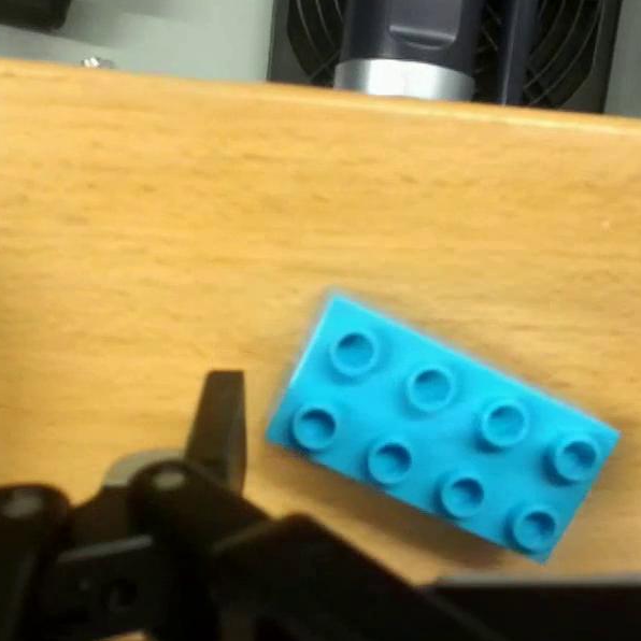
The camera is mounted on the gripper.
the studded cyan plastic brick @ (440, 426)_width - 3.3 cm.
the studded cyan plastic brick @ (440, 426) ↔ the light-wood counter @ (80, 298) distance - 8.0 cm.
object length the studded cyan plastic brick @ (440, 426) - 6.7 cm.
